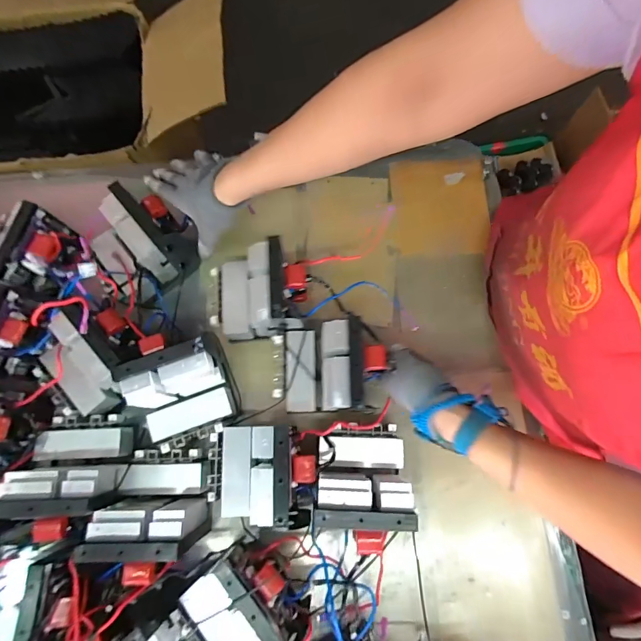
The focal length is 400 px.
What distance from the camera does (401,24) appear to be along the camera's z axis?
228.2cm

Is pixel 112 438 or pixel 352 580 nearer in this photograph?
pixel 352 580

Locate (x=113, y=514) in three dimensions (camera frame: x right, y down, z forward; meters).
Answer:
(-0.221, 0.208, 0.424)

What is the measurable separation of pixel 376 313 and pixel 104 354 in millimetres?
349

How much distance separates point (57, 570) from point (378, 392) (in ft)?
1.349

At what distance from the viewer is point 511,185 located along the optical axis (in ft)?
3.805

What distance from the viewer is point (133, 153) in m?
0.885

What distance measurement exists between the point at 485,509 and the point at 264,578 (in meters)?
0.293

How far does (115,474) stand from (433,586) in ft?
1.342

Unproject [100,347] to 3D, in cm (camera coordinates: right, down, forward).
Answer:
(-25.1, 3.1, 45.2)

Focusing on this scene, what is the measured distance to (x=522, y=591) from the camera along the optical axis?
0.486m

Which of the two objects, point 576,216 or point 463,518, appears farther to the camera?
point 463,518

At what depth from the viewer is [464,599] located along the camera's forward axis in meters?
0.483

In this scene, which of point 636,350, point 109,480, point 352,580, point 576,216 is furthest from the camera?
point 109,480

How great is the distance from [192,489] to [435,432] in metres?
0.290

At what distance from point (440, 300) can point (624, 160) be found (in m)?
0.349

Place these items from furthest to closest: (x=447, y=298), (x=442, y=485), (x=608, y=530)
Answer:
1. (x=447, y=298)
2. (x=442, y=485)
3. (x=608, y=530)

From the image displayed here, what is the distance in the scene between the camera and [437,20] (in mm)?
285

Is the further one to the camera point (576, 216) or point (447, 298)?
point (447, 298)

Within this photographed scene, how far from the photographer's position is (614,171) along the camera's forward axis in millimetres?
237

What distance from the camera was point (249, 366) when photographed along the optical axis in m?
0.562

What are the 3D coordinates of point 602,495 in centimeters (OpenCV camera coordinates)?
(22.8, 14.2, 32.1)

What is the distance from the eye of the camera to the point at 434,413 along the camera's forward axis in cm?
39.3
